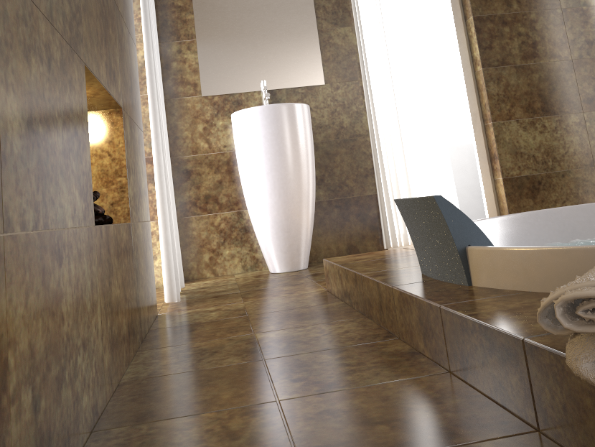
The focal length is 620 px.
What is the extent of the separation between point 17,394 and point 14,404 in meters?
0.01

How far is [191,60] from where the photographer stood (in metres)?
3.70

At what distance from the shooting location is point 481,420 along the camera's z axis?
3.33ft

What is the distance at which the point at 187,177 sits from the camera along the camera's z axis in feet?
12.2

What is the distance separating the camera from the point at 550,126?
4.00 metres

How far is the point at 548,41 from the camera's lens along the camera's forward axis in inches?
158

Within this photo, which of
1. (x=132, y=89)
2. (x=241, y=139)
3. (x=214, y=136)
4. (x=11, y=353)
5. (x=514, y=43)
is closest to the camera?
(x=11, y=353)

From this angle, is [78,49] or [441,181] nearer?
[78,49]

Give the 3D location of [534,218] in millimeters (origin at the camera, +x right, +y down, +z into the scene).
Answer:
(939, -23, 2526)

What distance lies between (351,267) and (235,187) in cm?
173

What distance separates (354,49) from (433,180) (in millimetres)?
949

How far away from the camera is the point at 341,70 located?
382 centimetres

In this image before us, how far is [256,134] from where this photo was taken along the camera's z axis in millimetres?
3340

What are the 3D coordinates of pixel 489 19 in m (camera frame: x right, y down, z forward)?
(1.28, -1.33, 3.95)

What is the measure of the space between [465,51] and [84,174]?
3.35 meters

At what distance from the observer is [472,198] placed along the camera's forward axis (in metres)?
6.64

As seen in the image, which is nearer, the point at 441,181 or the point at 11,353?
the point at 11,353

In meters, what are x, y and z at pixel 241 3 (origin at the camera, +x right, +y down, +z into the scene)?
(-0.35, -1.37, 3.72)

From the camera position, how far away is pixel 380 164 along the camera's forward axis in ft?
12.5

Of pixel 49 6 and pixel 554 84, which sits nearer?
pixel 49 6

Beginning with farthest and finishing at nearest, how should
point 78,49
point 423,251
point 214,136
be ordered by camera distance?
point 214,136 > point 423,251 > point 78,49

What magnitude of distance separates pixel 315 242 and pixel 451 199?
0.87 meters

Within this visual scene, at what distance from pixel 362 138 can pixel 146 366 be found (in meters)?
2.48
